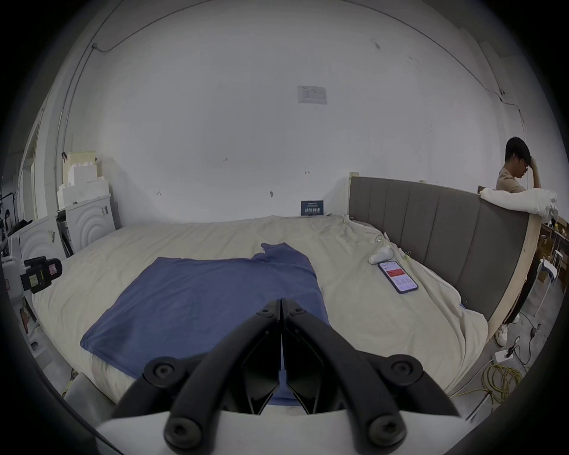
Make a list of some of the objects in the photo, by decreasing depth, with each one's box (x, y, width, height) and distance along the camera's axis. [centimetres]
- white plastic object: [368, 245, 26, 20]; 55.3 cm
- smartphone: [378, 261, 40, 33]; 42.5 cm
- blue cloth: [80, 243, 249, 135]; 36.5 cm

